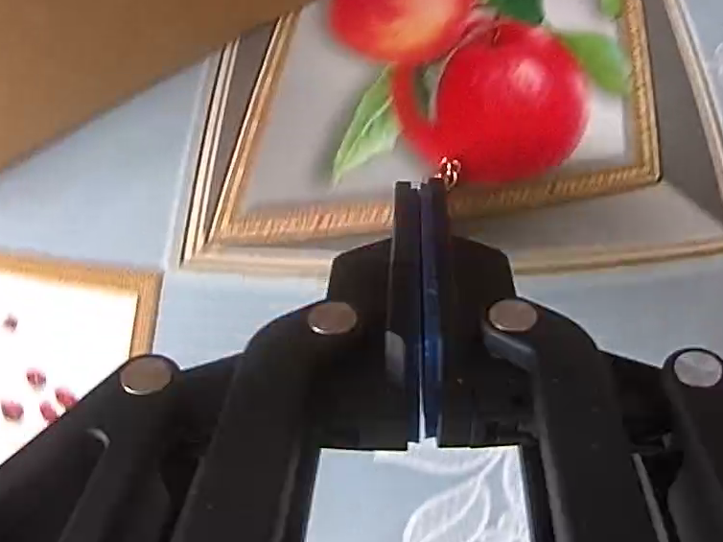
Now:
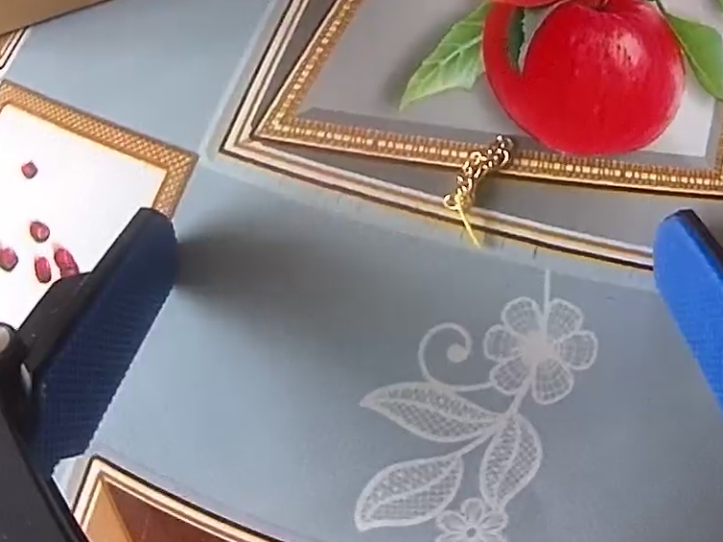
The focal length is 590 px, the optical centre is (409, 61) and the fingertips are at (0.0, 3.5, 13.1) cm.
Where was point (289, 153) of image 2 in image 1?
[244, 249]
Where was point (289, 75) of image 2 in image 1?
[225, 178]
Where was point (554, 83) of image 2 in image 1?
[468, 125]
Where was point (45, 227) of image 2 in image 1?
[40, 373]
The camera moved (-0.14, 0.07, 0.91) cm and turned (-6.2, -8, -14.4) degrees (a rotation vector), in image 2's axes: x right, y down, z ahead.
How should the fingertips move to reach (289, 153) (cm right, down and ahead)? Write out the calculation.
In image 1: (244, 249)
Lens distortion: too large to triangulate
Depth: about 12.2 cm
Right of the camera = (x - centre x) * depth / focal length = (289 - 409) * 12.2 / 590 = -2.5 cm
Down from the camera = (y - centre y) * depth / focal length = (153 - 61) * 12.2 / 590 = 1.9 cm
Offset = (right, down, depth) - fingertips = (-2.5, 1.9, 12.2) - (0.0, 3.5, 13.1) = (-2.5, -1.6, -0.9) cm
Between the fingers? maybe
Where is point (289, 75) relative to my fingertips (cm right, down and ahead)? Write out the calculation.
In image 1: (225, 178)
Lens distortion: too large to triangulate
Depth: about 13.2 cm
Right of the camera = (x - centre x) * depth / focal length = (289 - 409) * 13.2 / 590 = -2.7 cm
Down from the camera = (y - centre y) * depth / focal length = (75 - 61) * 13.2 / 590 = 0.3 cm
Offset = (right, down, depth) - fingertips = (-2.7, 0.3, 13.2) - (0.0, 3.5, 13.1) = (-2.7, -3.2, 0.1) cm
Between the fingers? no
